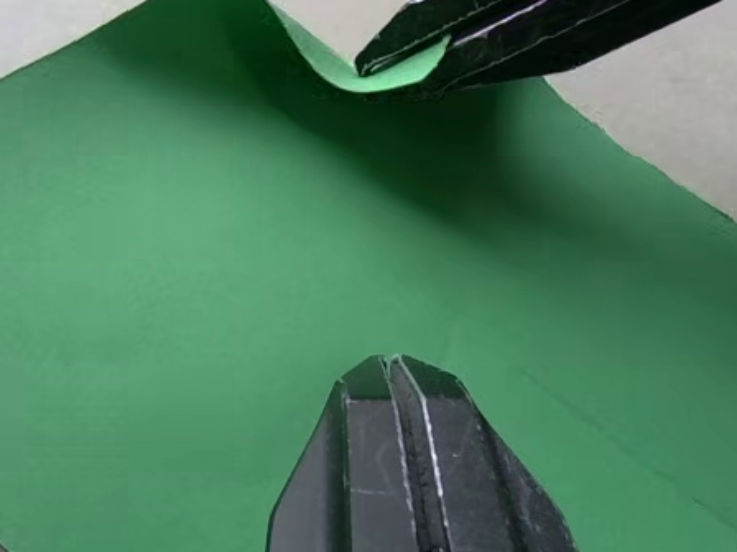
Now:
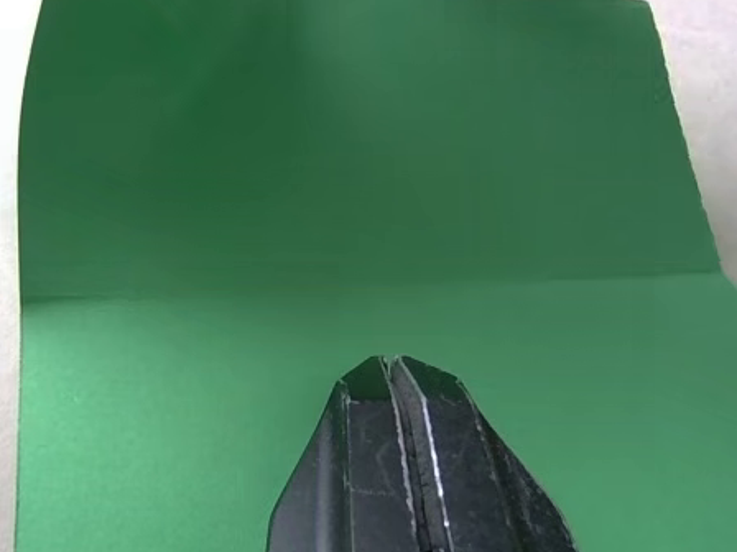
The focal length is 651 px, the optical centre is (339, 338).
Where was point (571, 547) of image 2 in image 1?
on the gripper
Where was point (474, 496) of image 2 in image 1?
on the gripper
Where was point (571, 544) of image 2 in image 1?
on the gripper
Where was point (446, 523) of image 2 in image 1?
on the gripper
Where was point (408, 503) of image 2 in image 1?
on the gripper
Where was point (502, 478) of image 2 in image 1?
on the gripper
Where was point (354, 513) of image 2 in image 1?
on the gripper
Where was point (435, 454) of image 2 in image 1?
on the gripper
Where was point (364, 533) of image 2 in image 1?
on the gripper
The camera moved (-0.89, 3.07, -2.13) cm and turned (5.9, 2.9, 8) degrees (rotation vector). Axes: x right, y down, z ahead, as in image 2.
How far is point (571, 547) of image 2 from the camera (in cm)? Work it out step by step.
Match in image 1: it moves with the camera, so can't triangulate
Depth ≈ 6.2 cm
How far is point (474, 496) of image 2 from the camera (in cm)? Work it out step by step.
Match in image 1: it moves with the camera, so can't triangulate
Depth ≈ 6.3 cm
